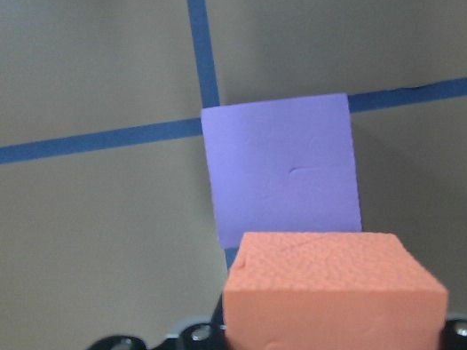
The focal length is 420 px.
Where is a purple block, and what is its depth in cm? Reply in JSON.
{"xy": [281, 168], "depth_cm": 16.9}
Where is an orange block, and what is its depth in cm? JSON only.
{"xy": [333, 327], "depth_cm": 10.9}
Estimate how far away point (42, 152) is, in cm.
24.1
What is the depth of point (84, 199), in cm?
24.1
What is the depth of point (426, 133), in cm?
22.9
